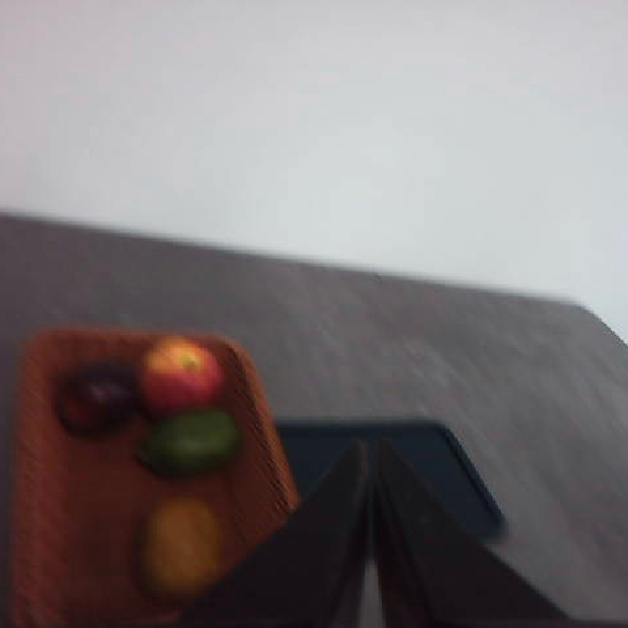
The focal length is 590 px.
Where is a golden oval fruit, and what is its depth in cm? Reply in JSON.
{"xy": [181, 547], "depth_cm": 41.1}
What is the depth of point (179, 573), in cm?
40.6
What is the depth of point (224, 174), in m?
0.803
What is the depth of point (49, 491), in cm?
42.4
